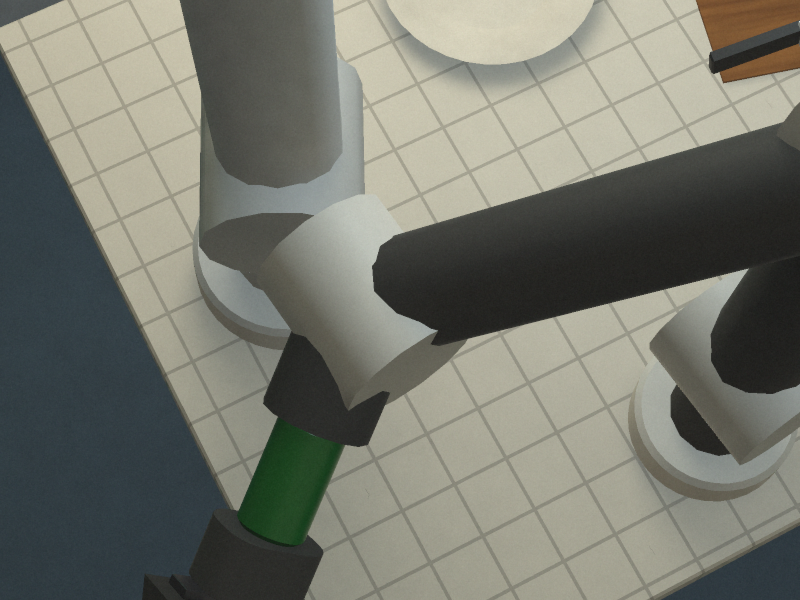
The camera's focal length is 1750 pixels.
Is pixel [434, 19] further away from the camera than pixel [276, 155]?
A: Yes B: No
A
Taking 150 cm as the threshold, is pixel [654, 476] beyond it from the camera?
A: Yes B: No
B
Work out how far pixel [746, 493] is from the camera's viewpoint.
A: 113.6 cm B: 244.8 cm C: 52.7 cm
A
How far back from the lens is pixel [665, 378]?
A: 237.0 cm B: 1035.6 cm C: 495.5 cm D: 113.4 cm
D
Estimate how far from the lens pixel [724, 478] is.
A: 210.4 cm B: 111.2 cm
B
What's the camera depth reading for pixel [216, 275]?
A: 420.2 cm B: 219.7 cm C: 114.9 cm
C
